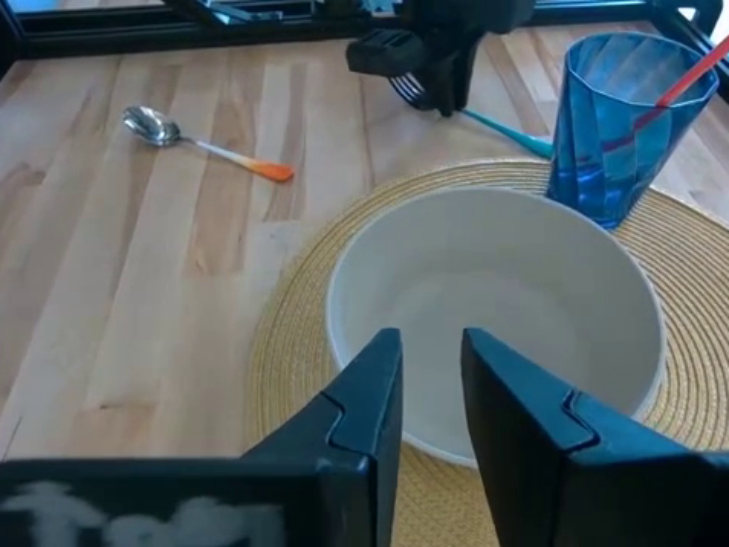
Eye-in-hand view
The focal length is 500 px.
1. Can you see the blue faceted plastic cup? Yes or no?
yes
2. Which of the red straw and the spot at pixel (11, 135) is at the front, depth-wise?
The red straw is the nearer one.
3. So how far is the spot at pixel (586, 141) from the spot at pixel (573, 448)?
That's roughly 11.6 inches.
